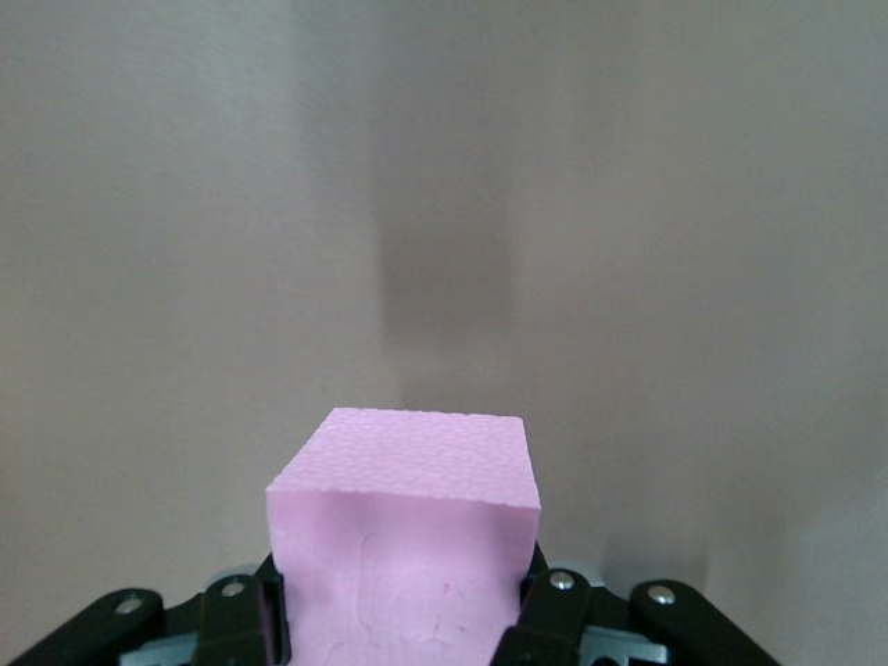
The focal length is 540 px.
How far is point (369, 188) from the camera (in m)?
0.245
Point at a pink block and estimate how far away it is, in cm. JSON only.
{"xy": [405, 512], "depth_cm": 11.2}
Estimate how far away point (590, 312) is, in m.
0.269
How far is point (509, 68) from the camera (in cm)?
24.0
